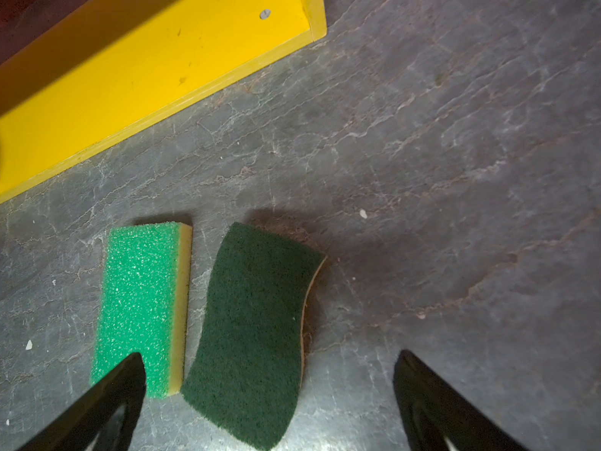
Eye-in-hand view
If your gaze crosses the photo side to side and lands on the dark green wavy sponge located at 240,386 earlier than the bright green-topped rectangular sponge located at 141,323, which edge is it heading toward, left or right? left
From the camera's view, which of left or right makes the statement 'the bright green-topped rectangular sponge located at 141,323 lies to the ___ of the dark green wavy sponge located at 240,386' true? left
